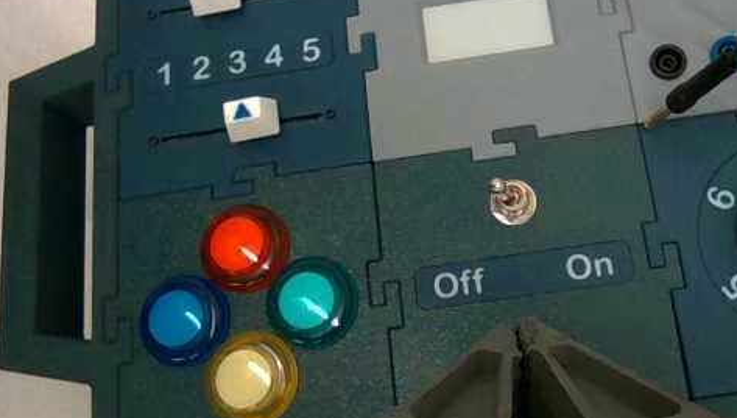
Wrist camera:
Q1. What's the distance from my viewpoint to the spot at pixel [368, 364]?
a) 68.7 centimetres
b) 23.7 centimetres
c) 48.2 centimetres
d) 33.8 centimetres
A1. b) 23.7 centimetres

Q2. Looking at this photo, what's the depth of the spot at pixel [352, 180]?
a) 16.5 centimetres
b) 10.6 centimetres
c) 25.5 centimetres
A2. c) 25.5 centimetres

Q3. Distance from camera to the coloured buttons @ [245, 248]: does it exceed 37 centimetres?
a) Yes
b) No
A3. b) No

Q4. If I'm looking through this camera, how far away is the spot at pixel [250, 401]?
a) 14.6 centimetres
b) 38.9 centimetres
c) 23.8 centimetres
d) 63.6 centimetres
A4. c) 23.8 centimetres

